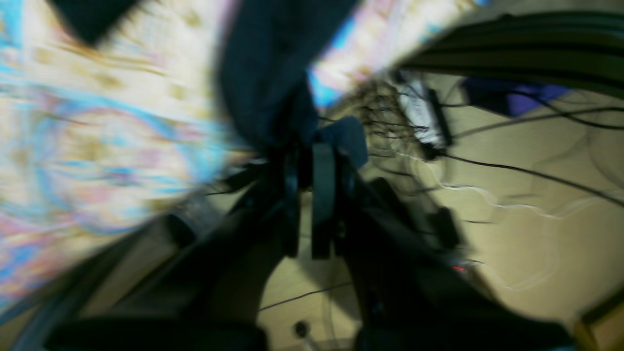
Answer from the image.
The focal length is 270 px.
### So is the surface at (373, 203) further from the camera than 0.04 m, would you say?
yes

### So is the surface at (185, 15) further from the camera than 0.3 m, would you say?
no

### So is the surface at (12, 170) further from the camera than 0.08 m, would you say?
yes

### So is the surface at (69, 117) further from the camera than 0.27 m, would you say?
no

### So is the surface at (312, 27) further from the camera than 0.3 m, would you say?
no

